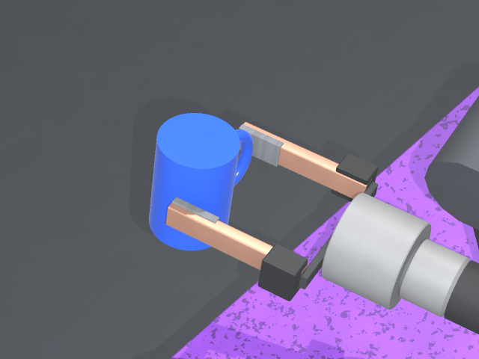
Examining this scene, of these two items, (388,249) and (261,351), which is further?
(261,351)

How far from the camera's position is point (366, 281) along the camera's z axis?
109.4 centimetres

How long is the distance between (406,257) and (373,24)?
4.383 feet

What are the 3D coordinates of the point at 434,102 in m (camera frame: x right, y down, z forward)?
(0.306, -0.120, 2.262)

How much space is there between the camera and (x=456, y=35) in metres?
2.340

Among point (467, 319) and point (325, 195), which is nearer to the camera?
point (467, 319)

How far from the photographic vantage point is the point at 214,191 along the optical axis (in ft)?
3.690

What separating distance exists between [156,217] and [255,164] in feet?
3.544

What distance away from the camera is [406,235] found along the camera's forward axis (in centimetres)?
108.7

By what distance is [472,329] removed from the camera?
1.090m

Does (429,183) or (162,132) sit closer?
(429,183)

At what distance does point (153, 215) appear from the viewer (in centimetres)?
116.4

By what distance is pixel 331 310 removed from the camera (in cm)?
127.6

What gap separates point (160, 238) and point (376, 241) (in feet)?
0.606

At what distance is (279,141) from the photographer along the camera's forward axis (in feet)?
3.894

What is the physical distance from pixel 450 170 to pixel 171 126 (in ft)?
1.003

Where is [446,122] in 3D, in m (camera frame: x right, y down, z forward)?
(0.199, -0.055, 1.385)

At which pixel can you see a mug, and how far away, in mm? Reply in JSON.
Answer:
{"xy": [196, 171], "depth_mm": 1105}
